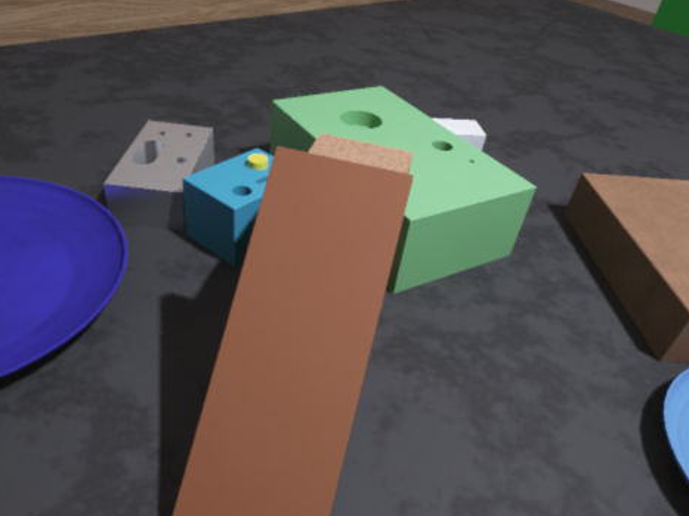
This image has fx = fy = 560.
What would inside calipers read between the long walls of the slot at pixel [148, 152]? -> around 2 cm
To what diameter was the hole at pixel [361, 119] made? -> around 4 cm
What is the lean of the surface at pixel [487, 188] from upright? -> around 90 degrees
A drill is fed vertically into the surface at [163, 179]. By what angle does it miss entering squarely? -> around 0 degrees
